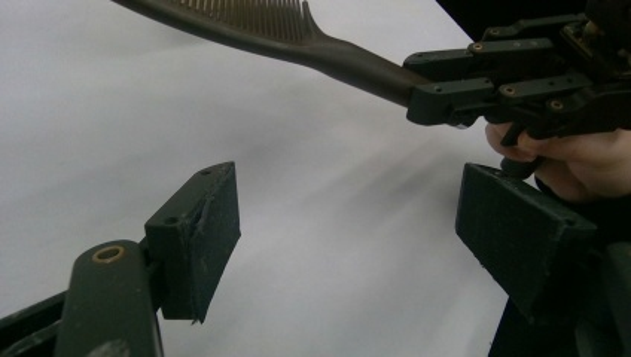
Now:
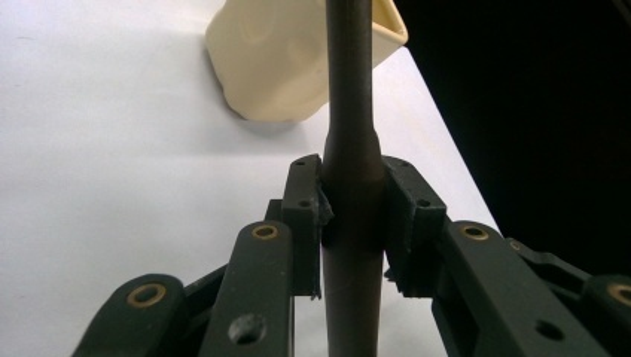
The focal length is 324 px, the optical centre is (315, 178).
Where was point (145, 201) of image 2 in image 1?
[133, 89]
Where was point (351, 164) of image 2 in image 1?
moved
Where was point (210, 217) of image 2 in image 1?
[196, 94]
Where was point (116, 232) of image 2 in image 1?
[119, 113]
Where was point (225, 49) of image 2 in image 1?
out of view
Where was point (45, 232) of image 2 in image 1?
[62, 119]
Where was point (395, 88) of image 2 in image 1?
out of view
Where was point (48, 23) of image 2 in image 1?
out of view
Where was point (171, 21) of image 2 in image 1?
out of view
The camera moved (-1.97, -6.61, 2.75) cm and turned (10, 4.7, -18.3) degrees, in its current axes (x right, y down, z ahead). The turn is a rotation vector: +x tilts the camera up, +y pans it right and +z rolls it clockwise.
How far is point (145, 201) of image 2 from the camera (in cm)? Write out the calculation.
In image 1: (133, 89)
Lens distortion: small
Without the rotation = (133, 89) rotated by (-10, -4.7, 18.3) degrees = (135, 88)
Shift in y = 88 - 201 = -113 px
Pixels from centre = 88 - 178 = -90 px
Depth = (focal length * move down - pixels from centre * move ahead) / shift = (324 * (-6.61) - (-90) * 2.75) / (-113) = (-2141.64 - (-247.5)) / (-113) = -1894.14 / (-113) = 16.8 cm
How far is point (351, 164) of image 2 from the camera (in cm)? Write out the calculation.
In image 1: it moved, so can't triangulate
Estimated depth: about 8.7 cm
